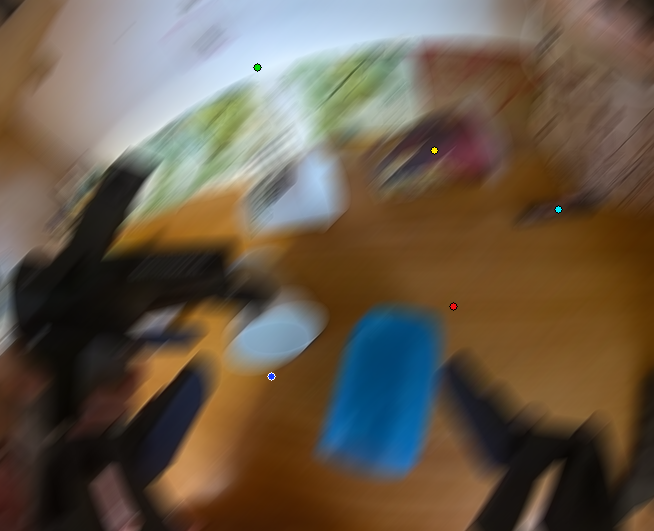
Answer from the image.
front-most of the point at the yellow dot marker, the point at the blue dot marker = The point at the yellow dot marker.
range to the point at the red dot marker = 208 millimeters.
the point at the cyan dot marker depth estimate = 191 millimeters.
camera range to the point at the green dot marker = 281 millimeters.
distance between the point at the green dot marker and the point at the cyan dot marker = 381 millimeters.
